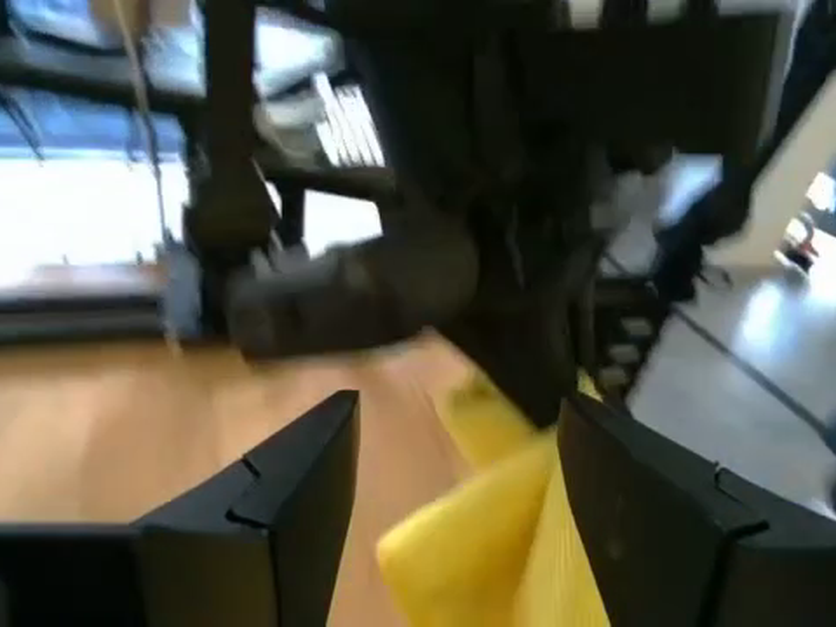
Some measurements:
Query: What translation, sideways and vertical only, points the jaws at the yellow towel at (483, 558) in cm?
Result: 1.3cm to the right, 8.2cm down
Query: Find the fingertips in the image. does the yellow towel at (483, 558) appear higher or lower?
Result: lower
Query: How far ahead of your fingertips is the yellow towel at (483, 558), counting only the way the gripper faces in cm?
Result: 5.1cm
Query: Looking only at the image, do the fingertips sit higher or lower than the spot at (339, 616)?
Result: higher
